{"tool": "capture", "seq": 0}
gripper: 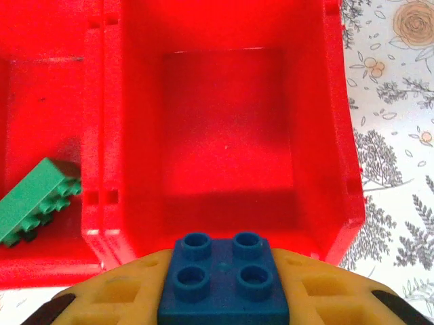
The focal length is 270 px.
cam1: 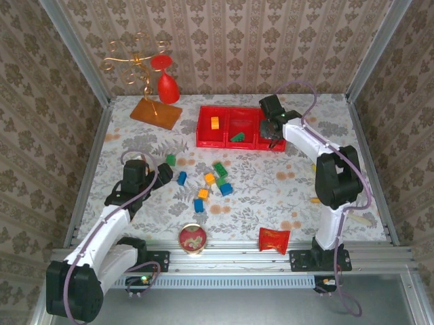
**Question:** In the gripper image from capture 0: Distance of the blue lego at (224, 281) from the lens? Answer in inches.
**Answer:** 2.8 inches

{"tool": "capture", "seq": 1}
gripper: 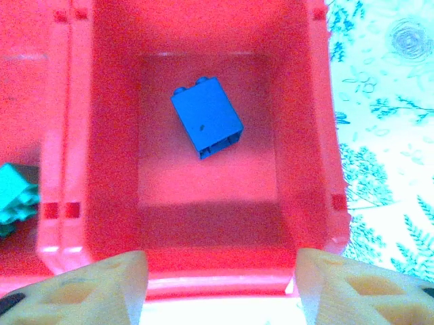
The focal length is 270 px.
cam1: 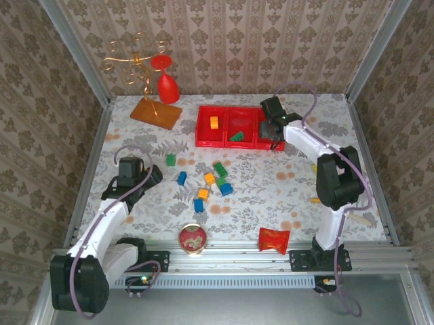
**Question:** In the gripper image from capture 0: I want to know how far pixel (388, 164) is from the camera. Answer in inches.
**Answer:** 7.9 inches

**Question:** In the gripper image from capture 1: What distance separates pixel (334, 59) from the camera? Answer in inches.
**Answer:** 8.1 inches

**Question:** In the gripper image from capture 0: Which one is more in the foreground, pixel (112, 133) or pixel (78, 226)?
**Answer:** pixel (112, 133)

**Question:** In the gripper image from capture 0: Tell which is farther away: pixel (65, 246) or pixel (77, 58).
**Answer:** pixel (77, 58)

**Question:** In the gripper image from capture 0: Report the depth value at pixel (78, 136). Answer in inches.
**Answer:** 8.0 inches

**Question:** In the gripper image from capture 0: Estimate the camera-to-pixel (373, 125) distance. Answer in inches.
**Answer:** 8.0 inches

